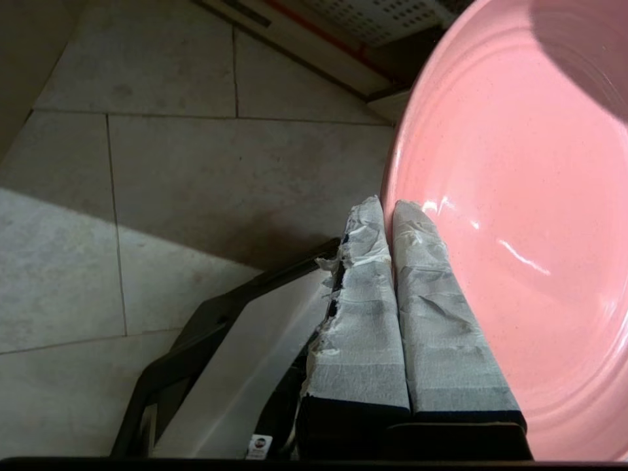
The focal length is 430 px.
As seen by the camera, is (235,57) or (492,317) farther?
(235,57)

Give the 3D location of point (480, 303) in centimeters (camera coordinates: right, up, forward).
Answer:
(6.5, -2.7, 16.1)

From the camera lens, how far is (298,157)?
2.351ft

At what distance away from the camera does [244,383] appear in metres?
0.48

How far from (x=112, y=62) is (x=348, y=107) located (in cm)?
35.6

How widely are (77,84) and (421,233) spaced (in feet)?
2.08

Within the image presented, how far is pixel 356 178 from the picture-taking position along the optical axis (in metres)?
0.76

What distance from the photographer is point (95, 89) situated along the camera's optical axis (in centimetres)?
60.8

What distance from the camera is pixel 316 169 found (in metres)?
0.73

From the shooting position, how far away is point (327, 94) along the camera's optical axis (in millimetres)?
713

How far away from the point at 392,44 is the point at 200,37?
280 mm

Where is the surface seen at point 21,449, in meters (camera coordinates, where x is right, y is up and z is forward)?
(-0.409, -0.302, 0.626)

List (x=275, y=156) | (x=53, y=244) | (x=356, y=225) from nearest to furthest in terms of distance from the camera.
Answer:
(x=356, y=225)
(x=53, y=244)
(x=275, y=156)

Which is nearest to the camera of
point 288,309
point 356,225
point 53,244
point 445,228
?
point 356,225

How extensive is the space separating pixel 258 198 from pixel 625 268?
57.4 centimetres

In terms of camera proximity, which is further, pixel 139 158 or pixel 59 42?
pixel 139 158

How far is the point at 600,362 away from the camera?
17.9 centimetres

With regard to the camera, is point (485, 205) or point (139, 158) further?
point (139, 158)

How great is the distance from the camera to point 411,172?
141 millimetres

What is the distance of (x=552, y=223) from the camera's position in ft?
0.57

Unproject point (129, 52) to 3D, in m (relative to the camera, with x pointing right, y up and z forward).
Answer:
(-0.254, 0.254, 0.615)

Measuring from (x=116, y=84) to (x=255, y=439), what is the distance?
511 mm

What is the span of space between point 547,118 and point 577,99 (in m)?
0.02
